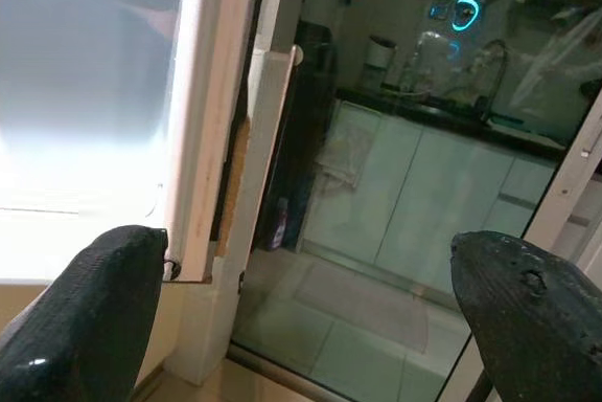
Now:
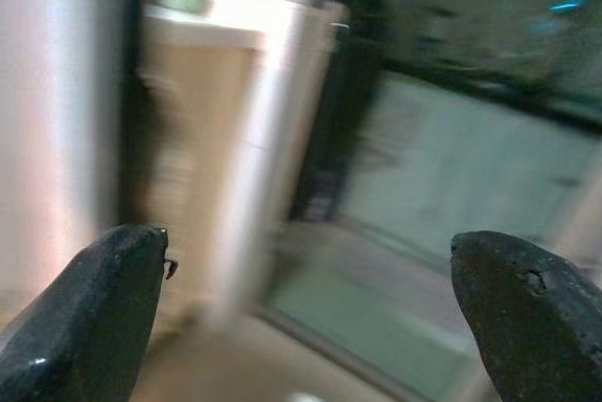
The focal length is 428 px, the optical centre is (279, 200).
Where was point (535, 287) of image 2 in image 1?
on the gripper
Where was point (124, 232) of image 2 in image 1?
on the gripper
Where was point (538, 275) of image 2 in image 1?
on the gripper
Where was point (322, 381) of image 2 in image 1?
out of view
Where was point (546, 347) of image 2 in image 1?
on the gripper
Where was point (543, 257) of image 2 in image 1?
on the gripper
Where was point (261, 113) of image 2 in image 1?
hidden
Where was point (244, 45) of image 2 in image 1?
hidden
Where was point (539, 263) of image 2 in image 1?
on the gripper
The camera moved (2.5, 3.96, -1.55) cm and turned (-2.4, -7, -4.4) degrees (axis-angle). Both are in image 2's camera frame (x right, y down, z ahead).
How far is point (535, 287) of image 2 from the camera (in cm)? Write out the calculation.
Match in image 1: it moves with the camera, so can't triangulate
Estimated depth ~ 7.2 cm
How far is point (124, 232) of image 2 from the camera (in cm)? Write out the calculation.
Match in image 1: it moves with the camera, so can't triangulate
Estimated depth ~ 8.3 cm
